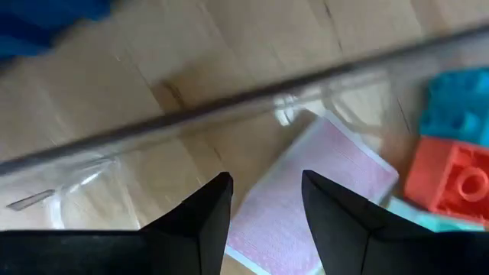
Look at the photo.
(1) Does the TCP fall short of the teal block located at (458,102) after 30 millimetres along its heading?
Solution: No
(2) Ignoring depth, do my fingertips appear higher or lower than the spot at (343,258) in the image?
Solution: Higher
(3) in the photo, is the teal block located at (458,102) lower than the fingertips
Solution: No
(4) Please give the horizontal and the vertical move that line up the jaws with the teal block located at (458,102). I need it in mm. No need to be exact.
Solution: Right: 91 millimetres, then up: 32 millimetres
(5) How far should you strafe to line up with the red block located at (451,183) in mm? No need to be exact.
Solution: Right: 87 millimetres
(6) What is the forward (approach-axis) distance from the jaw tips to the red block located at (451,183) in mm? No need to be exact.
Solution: 6 millimetres
